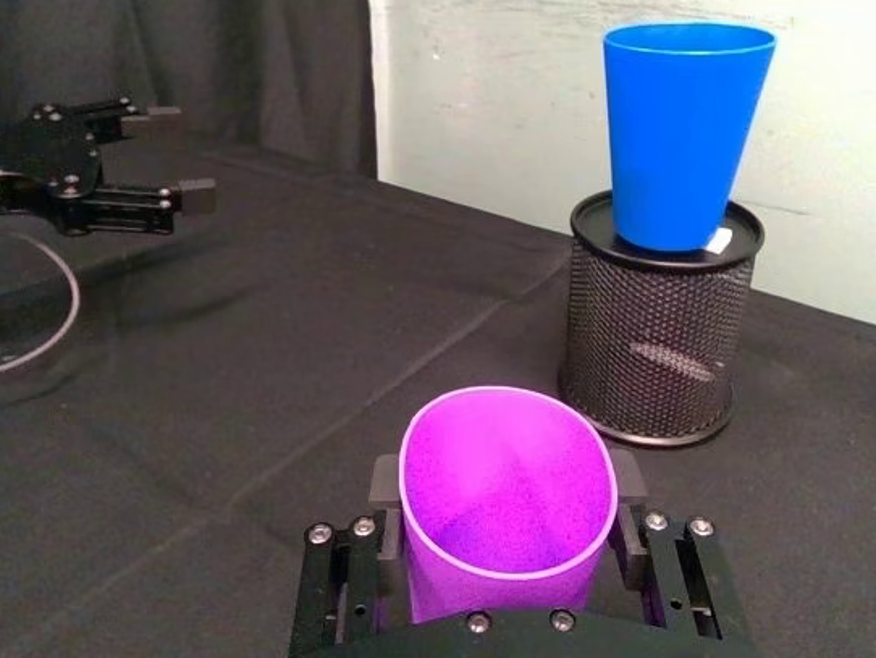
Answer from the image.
Measured in 3D, the distance from the purple cup at 505,503 to the blue cup at 682,131 is 14.5 cm.
The longest visible dimension of the blue cup at 682,131 is 9.8 cm.
The blue cup at 682,131 measures 5.2 cm across.
The distance between the lens and the purple cup at 505,503 is 17.3 cm.
